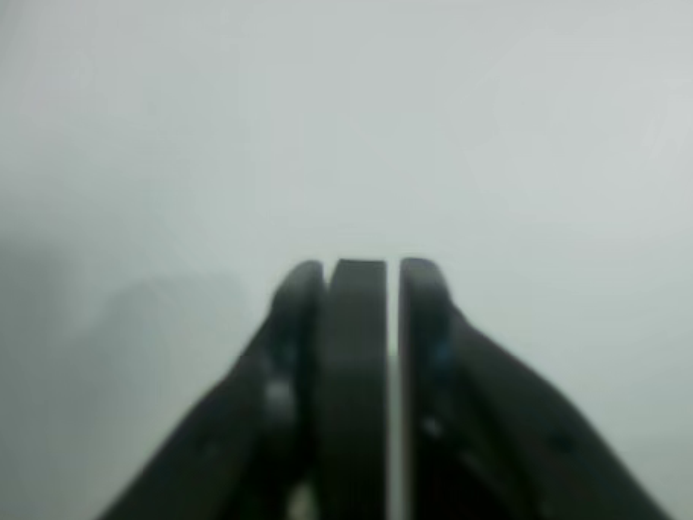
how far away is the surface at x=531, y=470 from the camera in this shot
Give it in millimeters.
Approx. 73 mm
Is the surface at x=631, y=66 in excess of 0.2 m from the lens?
No
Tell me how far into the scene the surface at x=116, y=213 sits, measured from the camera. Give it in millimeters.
Approx. 201 mm
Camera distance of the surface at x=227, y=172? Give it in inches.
Approx. 7.6 in
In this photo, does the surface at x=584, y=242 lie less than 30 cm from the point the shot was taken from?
Yes
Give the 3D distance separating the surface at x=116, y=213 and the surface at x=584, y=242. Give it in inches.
Approx. 4.2 in
